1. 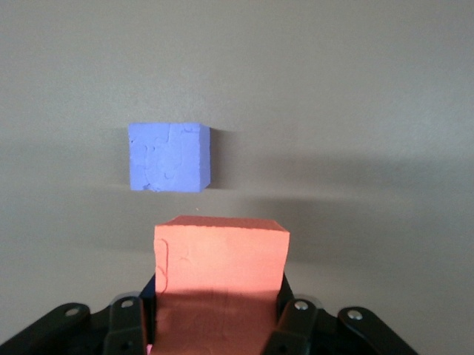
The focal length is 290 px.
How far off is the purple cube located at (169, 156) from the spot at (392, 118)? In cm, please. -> 22.1
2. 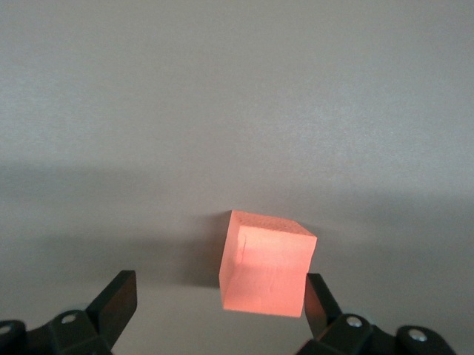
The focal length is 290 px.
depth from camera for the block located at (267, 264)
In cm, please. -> 20.3
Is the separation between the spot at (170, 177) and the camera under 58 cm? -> yes
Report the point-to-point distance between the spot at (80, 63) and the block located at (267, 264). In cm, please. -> 21.8
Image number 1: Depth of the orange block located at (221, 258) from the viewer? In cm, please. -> 13.1
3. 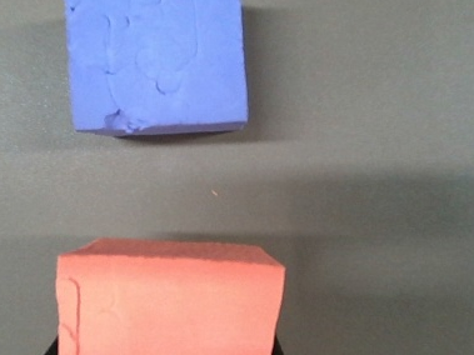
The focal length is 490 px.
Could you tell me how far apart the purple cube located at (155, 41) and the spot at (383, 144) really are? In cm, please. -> 11.8
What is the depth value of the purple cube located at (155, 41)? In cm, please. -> 16.6
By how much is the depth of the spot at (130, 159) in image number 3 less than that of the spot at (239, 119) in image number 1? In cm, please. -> 6.8
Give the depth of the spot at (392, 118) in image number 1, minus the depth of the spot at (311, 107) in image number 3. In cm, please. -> 5.8
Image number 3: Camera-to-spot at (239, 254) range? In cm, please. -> 15.3
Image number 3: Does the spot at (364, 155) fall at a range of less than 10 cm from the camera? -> no
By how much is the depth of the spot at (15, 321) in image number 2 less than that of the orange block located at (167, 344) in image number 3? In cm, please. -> 3.4
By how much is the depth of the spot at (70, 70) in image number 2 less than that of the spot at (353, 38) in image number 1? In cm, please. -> 4.5
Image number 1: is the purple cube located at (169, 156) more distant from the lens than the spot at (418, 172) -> no
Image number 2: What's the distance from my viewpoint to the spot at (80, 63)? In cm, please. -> 23.2
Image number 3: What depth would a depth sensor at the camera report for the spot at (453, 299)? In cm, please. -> 23.3
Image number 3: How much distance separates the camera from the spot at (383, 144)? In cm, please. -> 22.8
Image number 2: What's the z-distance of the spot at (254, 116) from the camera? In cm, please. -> 25.2
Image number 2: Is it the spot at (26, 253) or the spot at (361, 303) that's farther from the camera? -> spot at (361, 303)
